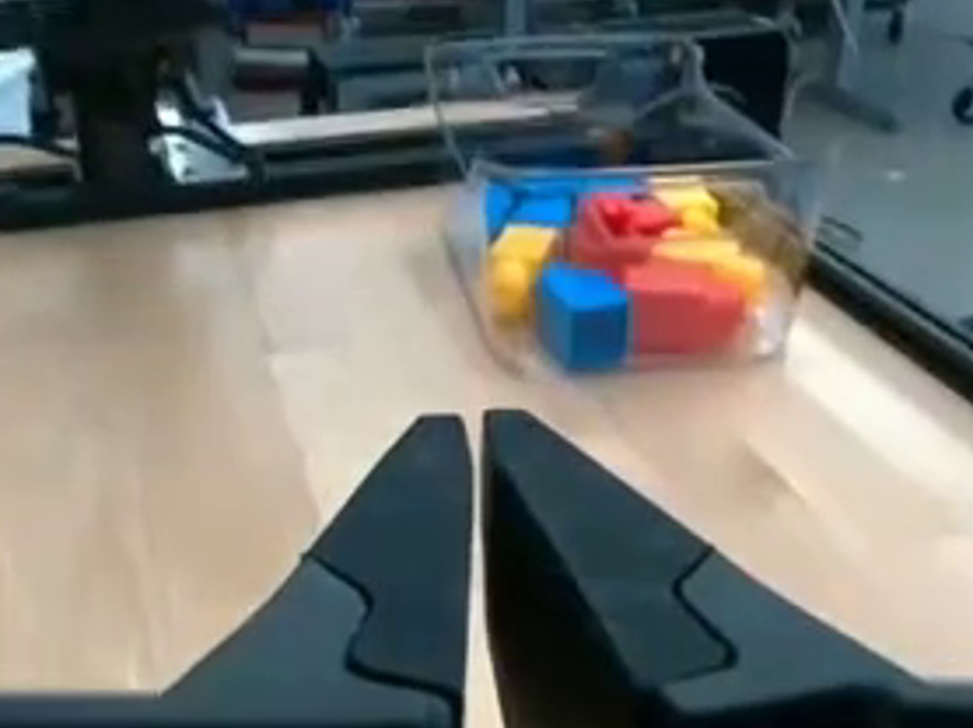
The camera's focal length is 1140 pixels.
Hey, quick question: would the red block at 691,309 be narrow enough for the gripper if the fingers open to 11cm?
Yes
Does the blue block at 582,313 come in narrower than 9.5cm?
Yes
Given the location of the blue block at 582,313, what camera-frame translation (left/right, up/down, forward/back) would bring the red block at 691,309 to it? (in cm)
left by 5.5, down by 0.1 and back by 1.3
